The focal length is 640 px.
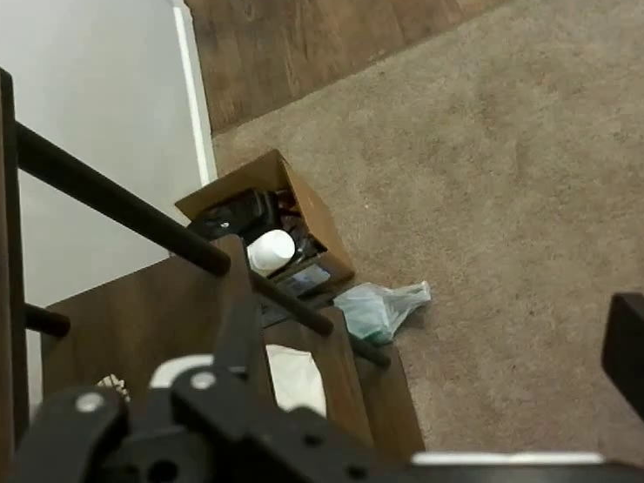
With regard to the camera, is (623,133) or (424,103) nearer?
(623,133)

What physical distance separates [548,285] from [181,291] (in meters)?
1.237

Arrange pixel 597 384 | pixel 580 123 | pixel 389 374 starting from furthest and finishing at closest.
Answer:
pixel 389 374 → pixel 580 123 → pixel 597 384

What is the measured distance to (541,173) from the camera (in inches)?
80.24

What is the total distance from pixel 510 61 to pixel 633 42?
0.378 m

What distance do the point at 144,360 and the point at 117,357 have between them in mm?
56

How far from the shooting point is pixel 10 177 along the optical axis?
1.385 feet

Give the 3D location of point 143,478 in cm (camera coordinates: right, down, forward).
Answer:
(-3.2, 4.2, 11.2)

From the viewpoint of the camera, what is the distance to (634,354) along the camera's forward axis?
0.482 feet

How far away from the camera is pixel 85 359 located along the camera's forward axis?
112.0cm

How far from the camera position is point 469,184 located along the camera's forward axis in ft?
6.957

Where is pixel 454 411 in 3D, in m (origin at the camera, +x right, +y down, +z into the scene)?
(0.422, 0.542, 2.021)

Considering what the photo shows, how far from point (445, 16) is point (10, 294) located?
2.262 metres

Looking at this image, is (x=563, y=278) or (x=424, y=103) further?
(x=424, y=103)

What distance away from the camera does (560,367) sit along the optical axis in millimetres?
1858

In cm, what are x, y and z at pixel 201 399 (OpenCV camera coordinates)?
(-2.1, 2.7, 10.9)

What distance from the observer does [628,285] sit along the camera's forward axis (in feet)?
5.999

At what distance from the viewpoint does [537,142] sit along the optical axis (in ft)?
6.807

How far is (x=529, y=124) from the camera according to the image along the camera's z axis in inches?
82.88

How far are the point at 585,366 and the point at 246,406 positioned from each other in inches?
75.37

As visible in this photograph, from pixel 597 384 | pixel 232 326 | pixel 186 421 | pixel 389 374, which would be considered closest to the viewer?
pixel 186 421

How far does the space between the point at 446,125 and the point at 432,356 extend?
0.793 m

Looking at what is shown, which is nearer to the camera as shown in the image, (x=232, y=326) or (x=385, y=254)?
(x=232, y=326)
